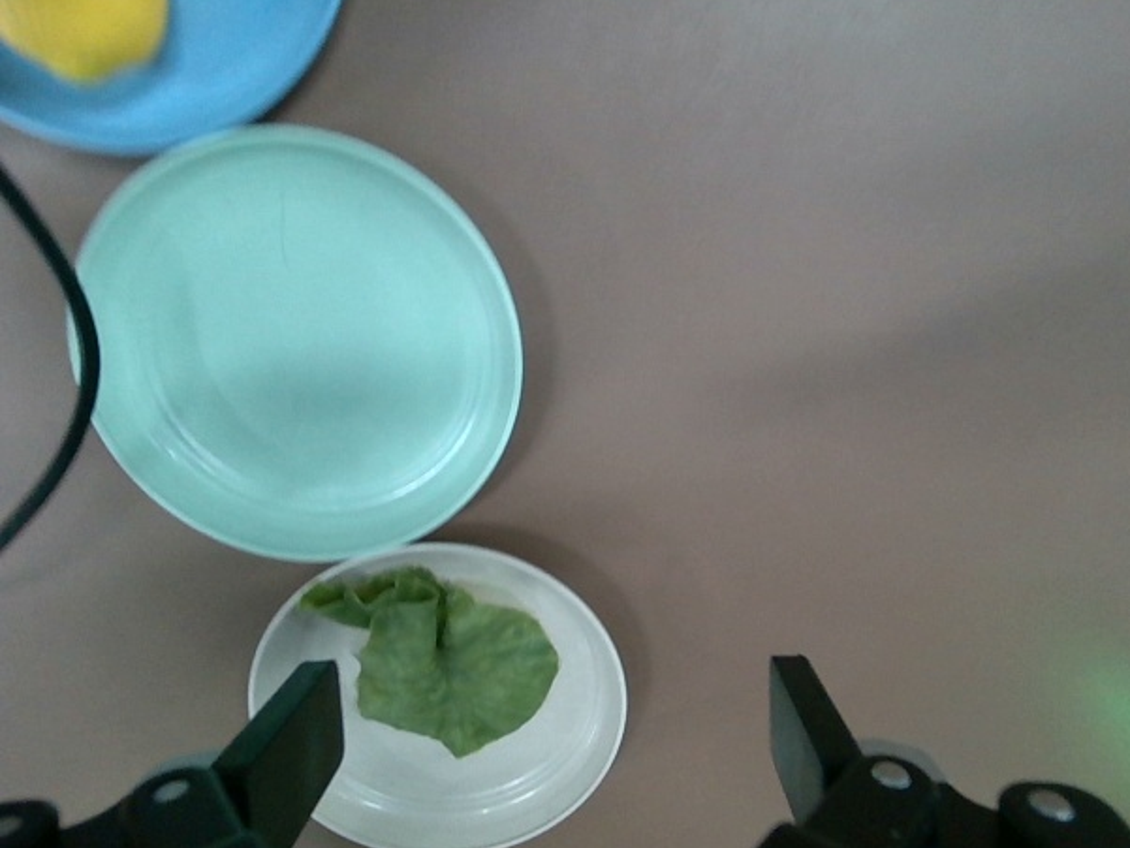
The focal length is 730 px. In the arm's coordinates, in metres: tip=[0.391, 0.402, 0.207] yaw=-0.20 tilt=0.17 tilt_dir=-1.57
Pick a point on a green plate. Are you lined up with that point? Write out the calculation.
Green plate: at (299, 345)
Where the gripper would land: (565, 406)
Offset right in the picture ~ -0.123 m
Offset up in the picture ~ 0.035 m
Picture right, in the arm's axes = (cos(yaw), sin(yaw)) = (cos(-0.20), sin(-0.20)) = (0.980, -0.199)
Picture up, in the arm's axes = (-sin(yaw), cos(yaw)) = (0.199, 0.980)
Move = offset right * picture right + offset up * picture up = -0.123 * (0.980, -0.199) + 0.035 * (0.199, 0.980) = (-0.114, 0.059) m
New position = tip + move = (0.391, 0.402) + (-0.114, 0.059) = (0.277, 0.461) m
Distance to move = sqrt((-0.114)**2 + 0.059**2) = 0.128 m
Lined up (within 0.02 m)? 0.128 >= 0.02, so no
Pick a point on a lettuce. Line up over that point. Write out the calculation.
Lettuce: at (437, 655)
Where the gripper would land: (565, 406)
Offset right in the picture ~ -0.070 m
Offset up in the picture ~ -0.127 m
Picture right, in the arm's axes = (cos(yaw), sin(yaw)) = (cos(-0.20), sin(-0.20)) = (0.980, -0.199)
Picture up, in the arm's axes = (-sin(yaw), cos(yaw)) = (0.199, 0.980)
Move = offset right * picture right + offset up * picture up = -0.070 * (0.980, -0.199) + (-0.127) * (0.199, 0.980) = (-0.094, -0.111) m
New position = tip + move = (0.391, 0.402) + (-0.094, -0.111) = (0.297, 0.291) m
Distance to move = sqrt((-0.094)**2 + (-0.111)**2) = 0.145 m
Lined up before moving (within 0.02 m)? 0.145 >= 0.02, so no
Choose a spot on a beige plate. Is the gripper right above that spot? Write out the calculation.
Beige plate: at (566, 739)
Where the gripper would land: (565, 406)
Offset right in the picture ~ -0.004 m
Offset up in the picture ~ -0.193 m
Picture right, in the arm's axes = (cos(yaw), sin(yaw)) = (cos(-0.20), sin(-0.20)) = (0.980, -0.199)
Picture up, in the arm's axes = (-sin(yaw), cos(yaw)) = (0.199, 0.980)
Move = offset right * picture right + offset up * picture up = -0.004 * (0.980, -0.199) + (-0.193) * (0.199, 0.980) = (-0.042, -0.188) m
New position = tip + move = (0.391, 0.402) + (-0.042, -0.188) = (0.349, 0.214) m
Distance to move = sqrt((-0.042)**2 + (-0.188)**2) = 0.193 m
Lined up (within 0.02 m)? 0.193 >= 0.02, so no
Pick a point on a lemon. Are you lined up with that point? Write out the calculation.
Lemon: at (85, 6)
Where the gripper would land: (565, 406)
Offset right in the picture ~ -0.182 m
Offset up in the picture ~ 0.175 m
Picture right, in the arm's axes = (cos(yaw), sin(yaw)) = (cos(-0.20), sin(-0.20)) = (0.980, -0.199)
Picture up, in the arm's axes = (-sin(yaw), cos(yaw)) = (0.199, 0.980)
Move = offset right * picture right + offset up * picture up = -0.182 * (0.980, -0.199) + 0.175 * (0.199, 0.980) = (-0.144, 0.208) m
New position = tip + move = (0.391, 0.402) + (-0.144, 0.208) = (0.247, 0.610) m
Distance to move = sqrt((-0.144)**2 + 0.208**2) = 0.253 m
Lined up (within 0.02 m)? 0.253 >= 0.02, so no
